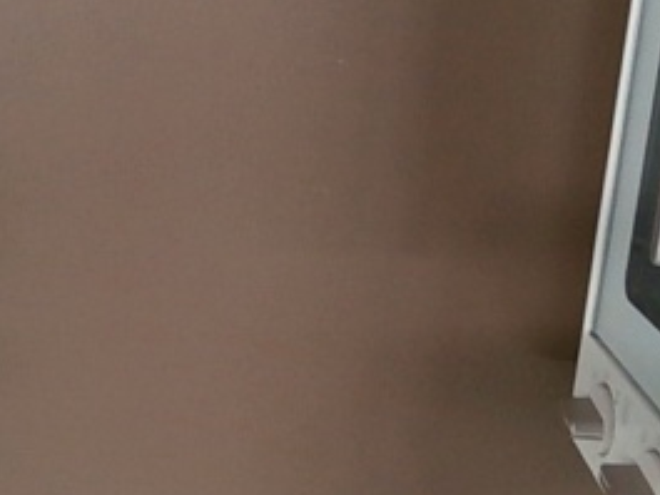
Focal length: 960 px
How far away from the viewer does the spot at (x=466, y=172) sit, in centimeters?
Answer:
54.5 centimeters
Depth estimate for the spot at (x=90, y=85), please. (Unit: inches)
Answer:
20.6 inches
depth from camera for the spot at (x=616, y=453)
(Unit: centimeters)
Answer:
47.1 centimeters
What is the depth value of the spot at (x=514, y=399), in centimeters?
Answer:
58.1 centimeters
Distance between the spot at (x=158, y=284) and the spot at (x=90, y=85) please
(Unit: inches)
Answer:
4.7 inches
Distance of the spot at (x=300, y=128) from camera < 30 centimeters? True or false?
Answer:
false
